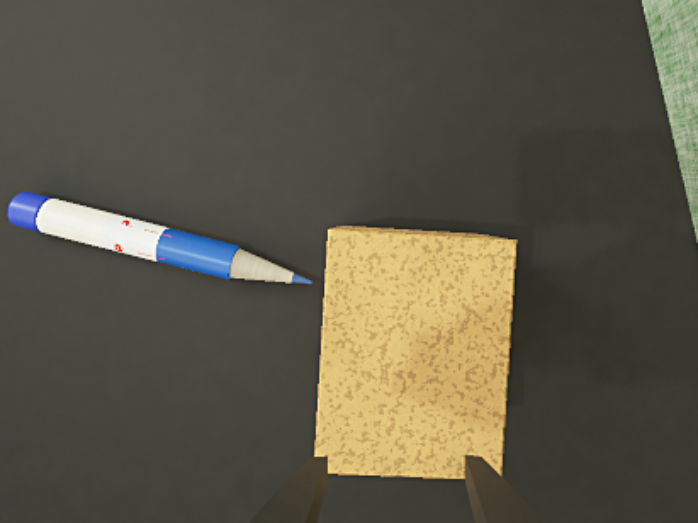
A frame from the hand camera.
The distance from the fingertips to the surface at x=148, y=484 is 6.6 inches.
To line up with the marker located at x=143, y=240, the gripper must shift left.
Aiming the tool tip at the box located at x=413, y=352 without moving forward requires 0.2 inches right and 0.5 inches up.
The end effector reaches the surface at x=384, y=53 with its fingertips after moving 0.2 inches left, 5.1 inches up and 4.4 inches forward.
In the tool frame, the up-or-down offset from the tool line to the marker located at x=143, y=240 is 1.9 inches up.
